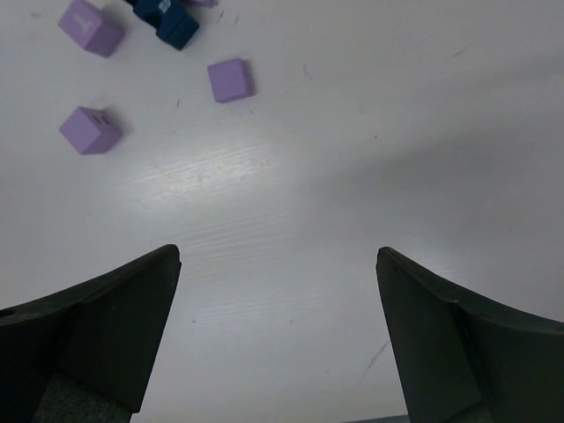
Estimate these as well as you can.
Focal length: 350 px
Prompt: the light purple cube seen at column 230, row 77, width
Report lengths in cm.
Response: about 3.3 centimetres

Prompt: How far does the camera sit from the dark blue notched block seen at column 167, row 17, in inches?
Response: about 10.4 inches

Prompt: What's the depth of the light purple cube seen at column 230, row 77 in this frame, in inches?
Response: about 11.1 inches

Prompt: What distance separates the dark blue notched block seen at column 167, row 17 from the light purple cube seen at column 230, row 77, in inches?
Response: about 2.5 inches

